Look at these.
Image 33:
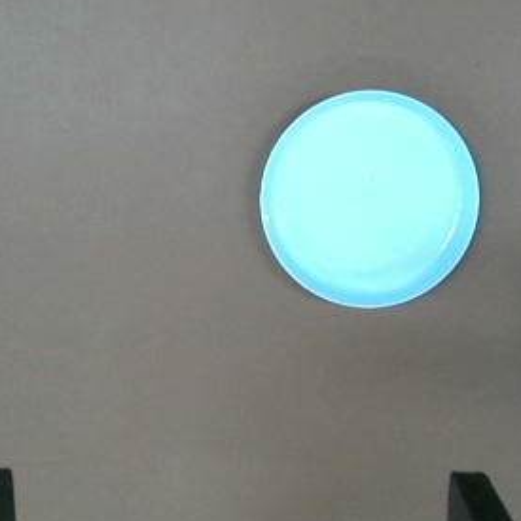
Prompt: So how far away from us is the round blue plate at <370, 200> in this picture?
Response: 63.5 centimetres

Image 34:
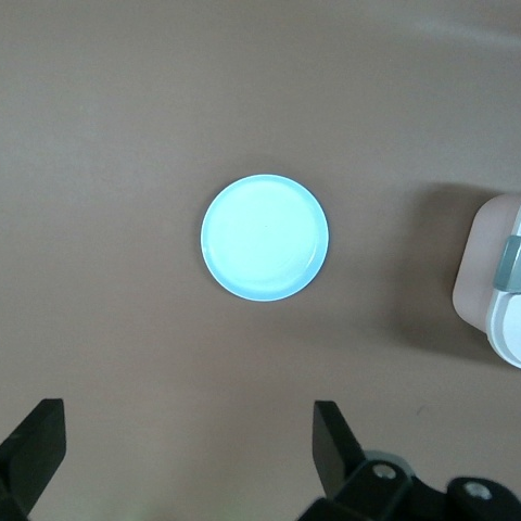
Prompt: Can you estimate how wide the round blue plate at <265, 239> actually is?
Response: 18.9 centimetres

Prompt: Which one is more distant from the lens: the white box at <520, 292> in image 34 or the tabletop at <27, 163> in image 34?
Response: The tabletop

